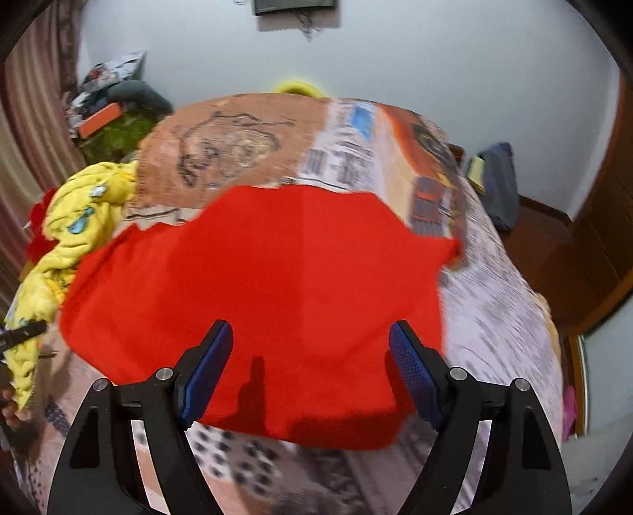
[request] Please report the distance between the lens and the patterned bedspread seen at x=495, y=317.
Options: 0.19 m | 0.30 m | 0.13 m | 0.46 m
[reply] 0.19 m
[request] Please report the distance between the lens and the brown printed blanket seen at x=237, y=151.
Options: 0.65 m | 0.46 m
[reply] 0.46 m
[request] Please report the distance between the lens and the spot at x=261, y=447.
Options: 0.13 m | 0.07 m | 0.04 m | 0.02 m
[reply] 0.13 m
